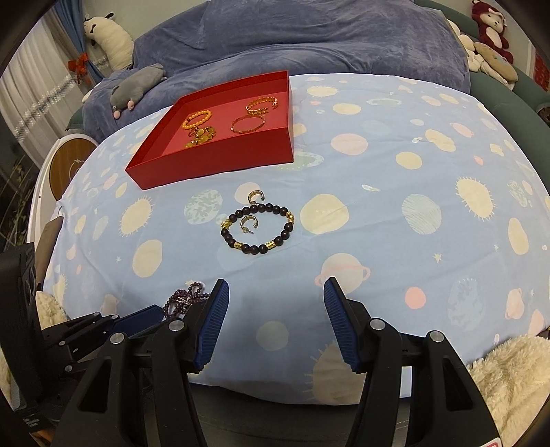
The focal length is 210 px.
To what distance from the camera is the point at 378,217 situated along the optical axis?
184mm

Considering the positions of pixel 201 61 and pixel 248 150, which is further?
pixel 201 61

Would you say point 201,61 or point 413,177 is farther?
point 201,61

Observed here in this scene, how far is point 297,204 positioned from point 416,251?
0.404 feet

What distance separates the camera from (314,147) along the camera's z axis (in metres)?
0.253

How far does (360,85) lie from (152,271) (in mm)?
493

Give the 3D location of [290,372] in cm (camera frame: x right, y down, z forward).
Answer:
(1.1, 10.4, 13.2)

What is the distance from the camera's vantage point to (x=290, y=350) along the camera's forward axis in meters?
0.142

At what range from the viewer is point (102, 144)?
1.742ft

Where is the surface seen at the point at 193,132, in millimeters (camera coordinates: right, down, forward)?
(-152, -183, 342)

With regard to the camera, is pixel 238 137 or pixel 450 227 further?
pixel 238 137

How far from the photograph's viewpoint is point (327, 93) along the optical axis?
1.111 ft

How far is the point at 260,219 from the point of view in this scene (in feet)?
0.692

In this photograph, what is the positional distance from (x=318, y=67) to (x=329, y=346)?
37.73 inches

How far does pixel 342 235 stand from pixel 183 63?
62.67 inches

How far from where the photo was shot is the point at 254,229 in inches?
8.10

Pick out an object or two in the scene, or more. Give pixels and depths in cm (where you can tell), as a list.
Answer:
- blue blanket [309, 37]
- soft blue planet-print sheet [395, 192]: 19.5 cm
- dark bead bracelet [260, 228]

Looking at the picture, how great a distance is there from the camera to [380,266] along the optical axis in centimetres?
16.0
